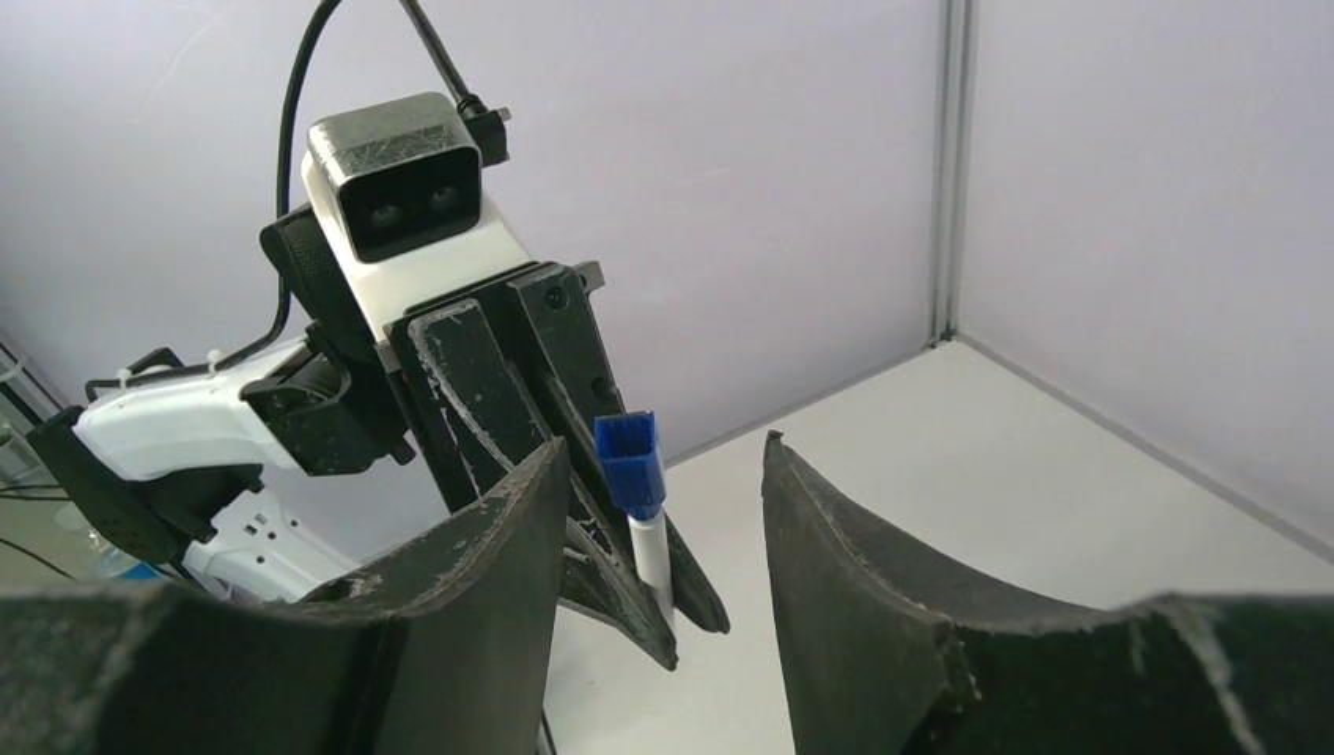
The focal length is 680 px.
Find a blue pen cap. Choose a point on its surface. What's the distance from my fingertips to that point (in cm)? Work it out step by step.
Where the fingertips would meet: at (665, 455), depth ~ 14.9 cm
Blue pen cap: at (623, 431), depth ~ 15.0 cm
Forward = object depth - fingertip depth = 15.0 - 14.9 = 0.1 cm
Right of the fingertips ~ -0.9 cm
Down from the fingertips ~ -0.5 cm
Distance = sqrt(forward**2 + right**2 + down**2) = sqrt(0.1**2 + (-0.9)**2 + (-0.5)**2) = 1.0 cm
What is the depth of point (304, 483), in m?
0.760
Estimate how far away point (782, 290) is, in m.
0.889
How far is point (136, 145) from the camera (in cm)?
54.8
